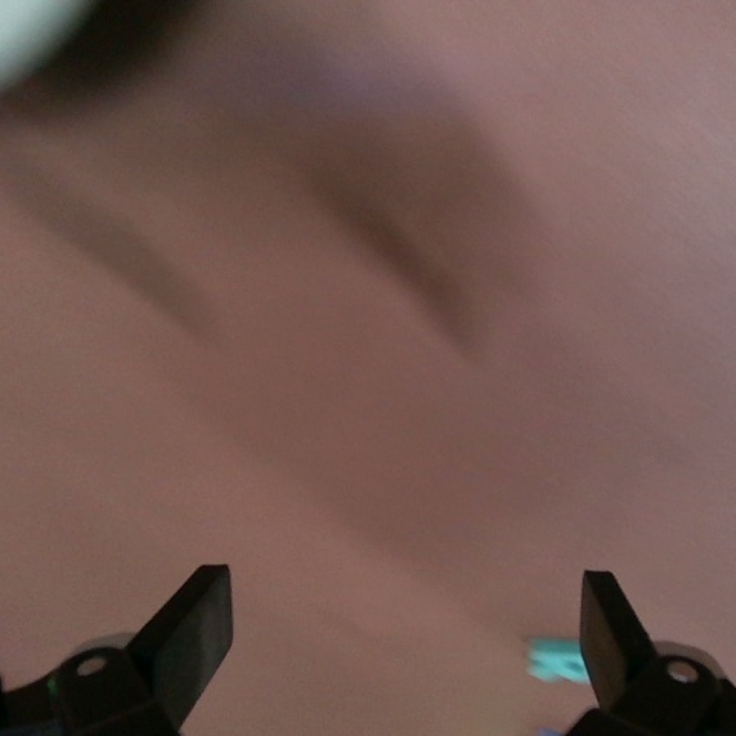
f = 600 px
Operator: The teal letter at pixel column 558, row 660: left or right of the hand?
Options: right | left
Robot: right
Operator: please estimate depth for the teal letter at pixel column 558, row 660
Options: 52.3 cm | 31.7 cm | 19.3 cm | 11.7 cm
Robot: 31.7 cm
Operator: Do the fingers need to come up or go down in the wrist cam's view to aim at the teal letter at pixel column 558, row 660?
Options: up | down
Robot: down
